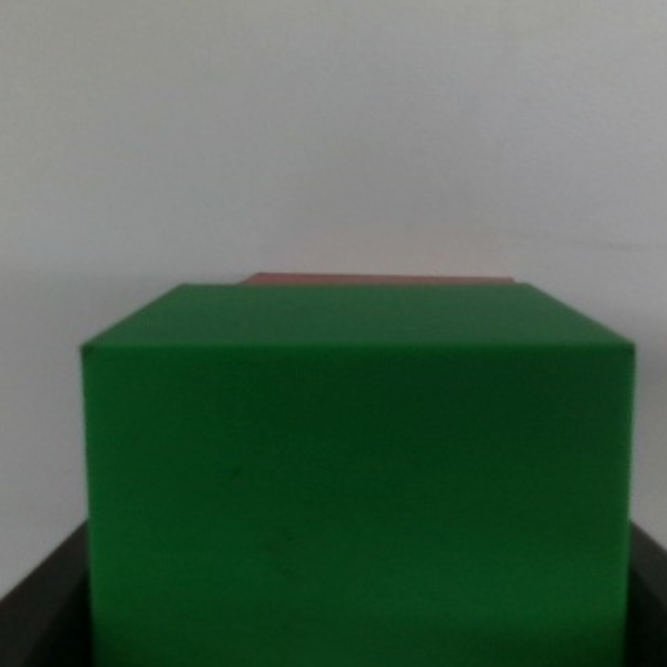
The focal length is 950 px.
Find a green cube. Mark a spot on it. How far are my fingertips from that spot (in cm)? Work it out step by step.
Where the fingertips would meet: pixel (376, 575), depth: about 11.9 cm
Green cube: pixel (357, 493), depth: about 9.1 cm
Ahead = object depth - fingertip depth = 9.1 - 11.9 = -2.8 cm
Right of the fingertips: about -0.3 cm
Down from the fingertips: about -1.5 cm
Distance = sqrt(ahead^2 + right^2 + down^2) = sqrt((-2.8)^2 + (-0.3)^2 + (-1.5)^2) = 3.2 cm
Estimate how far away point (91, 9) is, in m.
0.181
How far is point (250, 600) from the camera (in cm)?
9.3
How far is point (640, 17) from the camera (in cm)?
17.3
